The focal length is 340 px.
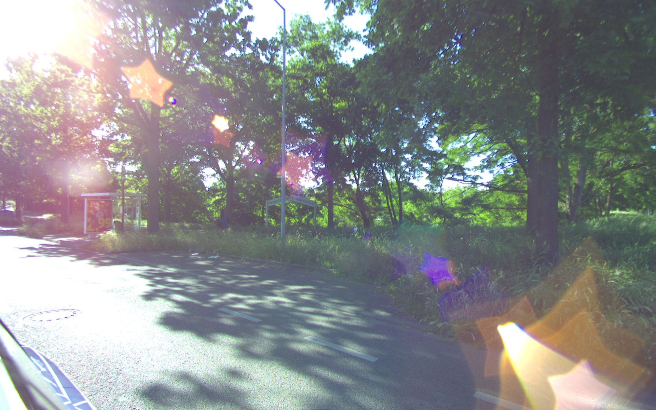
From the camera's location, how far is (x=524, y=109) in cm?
617

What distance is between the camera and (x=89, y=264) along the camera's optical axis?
10017mm

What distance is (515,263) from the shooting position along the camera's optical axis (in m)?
5.91

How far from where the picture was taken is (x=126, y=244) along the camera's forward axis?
12955 mm

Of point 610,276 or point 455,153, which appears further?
point 455,153

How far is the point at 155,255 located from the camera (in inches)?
479

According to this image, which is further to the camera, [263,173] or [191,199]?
[191,199]

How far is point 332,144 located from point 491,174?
13.1m

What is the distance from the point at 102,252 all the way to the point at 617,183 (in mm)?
36276

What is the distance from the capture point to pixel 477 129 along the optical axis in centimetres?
2272

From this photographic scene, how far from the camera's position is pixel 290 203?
2873 centimetres

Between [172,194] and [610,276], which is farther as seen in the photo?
[172,194]

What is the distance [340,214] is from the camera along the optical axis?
3014cm

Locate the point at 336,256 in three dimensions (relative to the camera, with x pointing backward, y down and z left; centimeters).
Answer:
(-882, 132, -34)

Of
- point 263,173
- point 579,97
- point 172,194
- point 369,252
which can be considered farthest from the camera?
point 172,194

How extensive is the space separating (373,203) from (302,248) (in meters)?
16.3

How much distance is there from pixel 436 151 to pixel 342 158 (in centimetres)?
1193

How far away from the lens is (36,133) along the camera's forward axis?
75.1 ft

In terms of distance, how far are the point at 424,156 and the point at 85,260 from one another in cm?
1932

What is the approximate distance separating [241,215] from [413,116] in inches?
926

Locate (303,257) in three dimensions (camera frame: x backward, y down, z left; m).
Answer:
(-9.59, 1.45, 0.54)

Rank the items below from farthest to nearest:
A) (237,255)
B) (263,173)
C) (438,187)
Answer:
(438,187)
(263,173)
(237,255)

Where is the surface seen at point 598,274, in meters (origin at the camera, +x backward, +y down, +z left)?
(-5.04, 1.02, -4.07)
